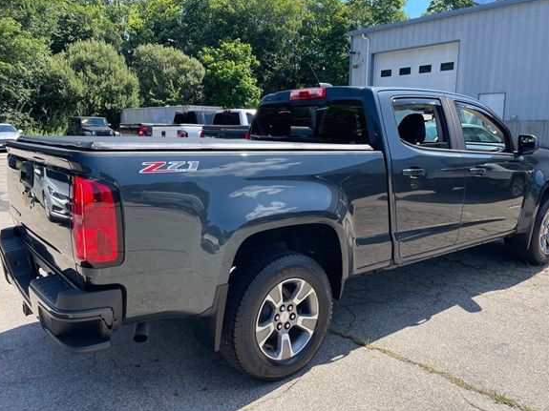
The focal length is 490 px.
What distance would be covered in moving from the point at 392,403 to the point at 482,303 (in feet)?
6.55

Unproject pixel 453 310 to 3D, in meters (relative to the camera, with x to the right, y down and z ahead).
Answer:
(1.59, 0.93, 4.32)

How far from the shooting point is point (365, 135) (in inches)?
148

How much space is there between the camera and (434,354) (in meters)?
3.52

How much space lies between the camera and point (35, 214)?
9.99 feet

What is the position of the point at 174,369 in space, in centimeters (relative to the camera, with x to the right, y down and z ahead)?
(-68, 111, 333)

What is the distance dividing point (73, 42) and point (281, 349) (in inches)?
1804

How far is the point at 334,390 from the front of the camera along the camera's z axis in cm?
306

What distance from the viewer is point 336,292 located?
3569 millimetres

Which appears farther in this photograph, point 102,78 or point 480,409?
point 102,78

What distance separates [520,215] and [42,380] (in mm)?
4564

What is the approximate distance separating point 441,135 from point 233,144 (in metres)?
2.22

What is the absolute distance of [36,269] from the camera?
3295 millimetres

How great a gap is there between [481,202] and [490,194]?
6.3 inches

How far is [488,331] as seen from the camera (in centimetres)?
390

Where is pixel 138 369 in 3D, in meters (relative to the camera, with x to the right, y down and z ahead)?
(-0.91, 1.11, 3.32)

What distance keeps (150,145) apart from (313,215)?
1.12 metres

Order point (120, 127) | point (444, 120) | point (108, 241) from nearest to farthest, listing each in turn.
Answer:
point (108, 241), point (444, 120), point (120, 127)

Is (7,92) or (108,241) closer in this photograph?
(108,241)

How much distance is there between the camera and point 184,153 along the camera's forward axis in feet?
8.60

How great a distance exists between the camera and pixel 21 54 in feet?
105

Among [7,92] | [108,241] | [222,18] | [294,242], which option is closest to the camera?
[108,241]

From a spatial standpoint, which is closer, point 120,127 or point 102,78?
point 120,127
